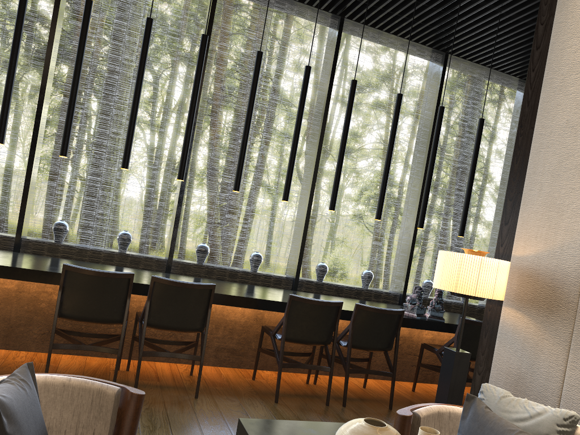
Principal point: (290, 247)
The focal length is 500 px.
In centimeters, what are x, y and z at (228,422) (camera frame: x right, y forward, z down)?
(-40, 325, 114)

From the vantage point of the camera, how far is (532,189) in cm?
278

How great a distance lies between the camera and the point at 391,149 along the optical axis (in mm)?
4939

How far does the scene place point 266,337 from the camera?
4.64m

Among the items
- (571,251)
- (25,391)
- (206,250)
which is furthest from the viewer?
(206,250)

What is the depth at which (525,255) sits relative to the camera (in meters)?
2.76

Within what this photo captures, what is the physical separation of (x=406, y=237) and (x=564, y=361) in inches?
163

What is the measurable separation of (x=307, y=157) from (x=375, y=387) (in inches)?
109

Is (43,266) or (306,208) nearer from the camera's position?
(43,266)

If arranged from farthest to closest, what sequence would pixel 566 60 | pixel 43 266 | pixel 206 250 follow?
1. pixel 206 250
2. pixel 43 266
3. pixel 566 60

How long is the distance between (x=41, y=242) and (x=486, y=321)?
4.32m

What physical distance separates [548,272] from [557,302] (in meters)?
0.17

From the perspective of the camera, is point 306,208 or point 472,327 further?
point 306,208

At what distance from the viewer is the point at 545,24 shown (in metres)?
2.88

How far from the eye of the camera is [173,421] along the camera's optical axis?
3.12 metres

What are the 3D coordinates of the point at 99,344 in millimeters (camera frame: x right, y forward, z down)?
(-1352, 3556, 691)

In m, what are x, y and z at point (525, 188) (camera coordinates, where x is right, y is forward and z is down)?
(1.33, 2.83, -0.33)

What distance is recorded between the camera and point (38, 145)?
5.07 meters

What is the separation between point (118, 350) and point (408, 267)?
13.4 feet

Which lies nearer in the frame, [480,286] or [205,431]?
[480,286]

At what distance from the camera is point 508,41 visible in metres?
5.79

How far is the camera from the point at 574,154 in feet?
8.39

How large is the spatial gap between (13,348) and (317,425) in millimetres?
3006
